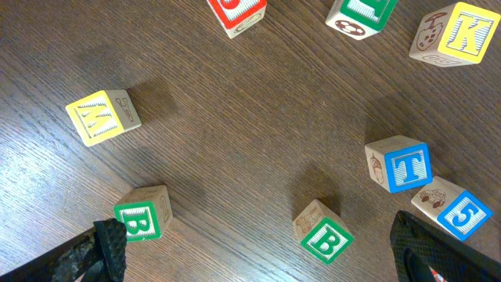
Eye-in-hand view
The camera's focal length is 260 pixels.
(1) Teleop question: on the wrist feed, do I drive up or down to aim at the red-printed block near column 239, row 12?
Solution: Up.
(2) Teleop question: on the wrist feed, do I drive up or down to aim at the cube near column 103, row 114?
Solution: Up.
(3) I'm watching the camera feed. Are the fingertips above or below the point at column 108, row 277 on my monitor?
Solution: Above.
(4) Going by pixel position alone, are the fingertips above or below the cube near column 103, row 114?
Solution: Below.
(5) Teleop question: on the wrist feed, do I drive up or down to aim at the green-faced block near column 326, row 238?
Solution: Down.
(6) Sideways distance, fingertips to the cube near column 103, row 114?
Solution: 0.097 m left.
